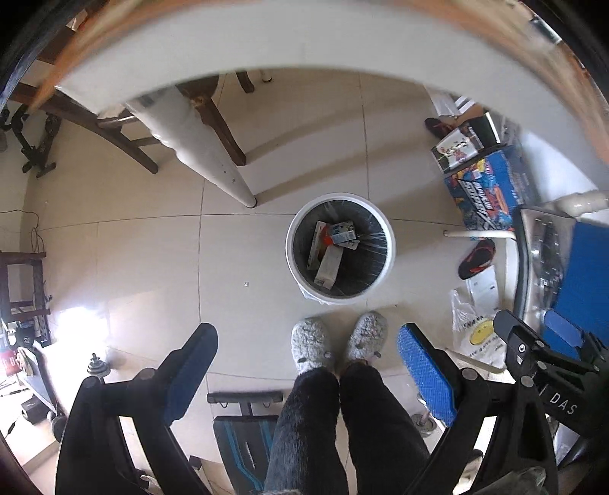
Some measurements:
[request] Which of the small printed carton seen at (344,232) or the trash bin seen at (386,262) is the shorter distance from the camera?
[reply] trash bin
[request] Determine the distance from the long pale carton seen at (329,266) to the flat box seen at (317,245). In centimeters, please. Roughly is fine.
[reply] 11
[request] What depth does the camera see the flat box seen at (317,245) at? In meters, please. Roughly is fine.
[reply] 0.67
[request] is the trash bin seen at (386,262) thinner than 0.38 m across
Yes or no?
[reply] yes
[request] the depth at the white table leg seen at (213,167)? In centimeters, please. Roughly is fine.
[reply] 38
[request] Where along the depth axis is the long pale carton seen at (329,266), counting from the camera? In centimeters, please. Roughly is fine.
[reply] 58
